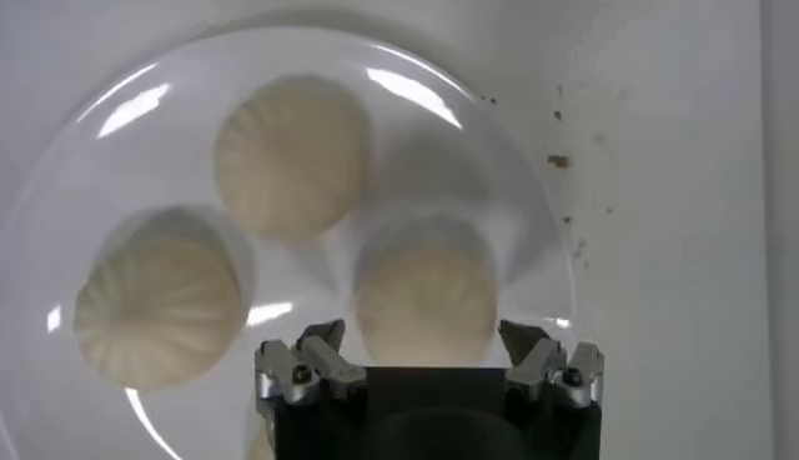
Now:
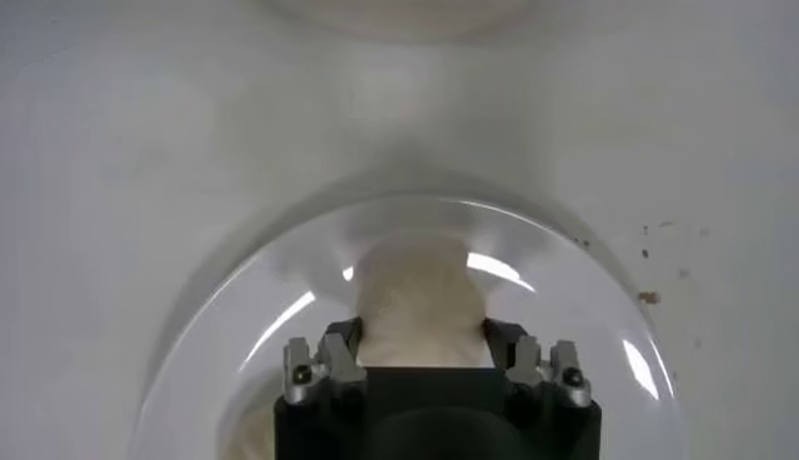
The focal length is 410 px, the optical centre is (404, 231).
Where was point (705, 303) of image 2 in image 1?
[622, 171]
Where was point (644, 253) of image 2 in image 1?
[557, 114]
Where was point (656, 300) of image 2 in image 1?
[566, 164]
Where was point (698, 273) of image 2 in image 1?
[615, 138]
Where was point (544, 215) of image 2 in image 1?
[445, 69]
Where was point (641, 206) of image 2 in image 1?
[555, 63]
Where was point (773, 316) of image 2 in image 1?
[693, 188]
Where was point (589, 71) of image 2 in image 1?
out of view
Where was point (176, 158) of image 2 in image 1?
out of view
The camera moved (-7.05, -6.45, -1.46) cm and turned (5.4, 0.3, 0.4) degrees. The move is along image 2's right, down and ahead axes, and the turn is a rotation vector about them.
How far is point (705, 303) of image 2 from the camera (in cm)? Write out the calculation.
Same point in image 1: (622, 171)
Lens distortion: small
Corrected for the turn = (622, 171) rotated by (-5.4, -0.3, -0.4) degrees = (617, 209)
Parallax in y = 209 − 303 = -94 px
Pixels from centre = 209 − 231 = -22 px
Depth = (focal length × move down − pixels from centre × move ahead) / parallax = (410 × (-6.45) − (-22) × (-1.46)) / (-94) = (-2644.5 − 32.12) / (-94) = -2676.62 / (-94) = 28.5 cm
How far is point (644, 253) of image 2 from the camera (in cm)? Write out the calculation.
Same point in image 1: (557, 114)
Lens distortion: small
Corrected for the turn = (557, 114) rotated by (-5.4, -0.3, -0.4) degrees = (551, 154)
Parallax in y = 154 − 253 = -99 px
Pixels from centre = 154 − 231 = -77 px
Depth = (focal length × move down − pixels from centre × move ahead) / parallax = (410 × (-6.45) − (-77) × (-1.46)) / (-99) = (-2644.5 − 112.42) / (-99) = -2756.92 / (-99) = 27.8 cm
